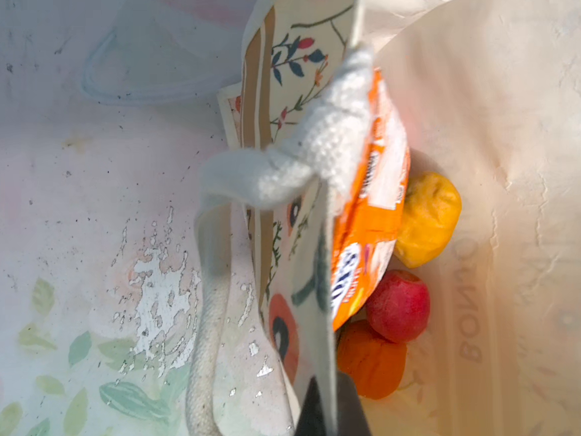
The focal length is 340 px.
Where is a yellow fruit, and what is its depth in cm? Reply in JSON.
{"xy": [433, 200], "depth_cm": 27.4}
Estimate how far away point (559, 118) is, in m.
0.218
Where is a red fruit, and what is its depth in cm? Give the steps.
Position in the image: (399, 302)
Endpoints: (382, 335), (419, 279)
Apparent span = sqrt((419 - 382)^2 + (335 - 279)^2) = 67 px
Real span ≈ 5.5 cm
Depth = focal length * real span / apparent span = 340 * 5.5 / 67 = 27.9 cm
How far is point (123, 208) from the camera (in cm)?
33.3
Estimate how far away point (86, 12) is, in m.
0.343
